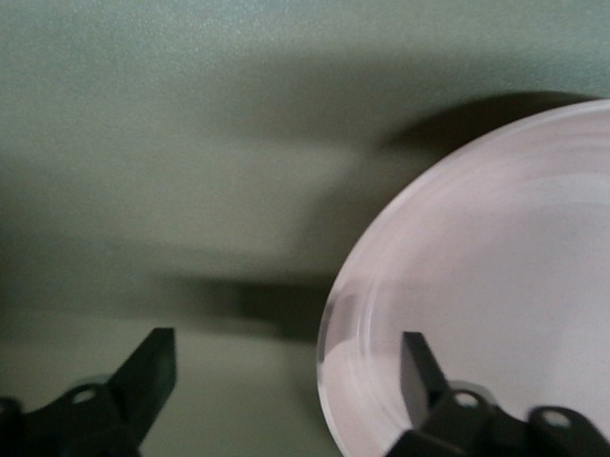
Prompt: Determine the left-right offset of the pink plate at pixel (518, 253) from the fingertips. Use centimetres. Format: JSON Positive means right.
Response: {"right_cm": 9.1}

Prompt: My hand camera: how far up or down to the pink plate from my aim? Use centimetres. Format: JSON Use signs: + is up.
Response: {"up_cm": 3.9}

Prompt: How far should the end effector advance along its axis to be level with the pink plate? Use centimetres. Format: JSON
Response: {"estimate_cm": 0.9}

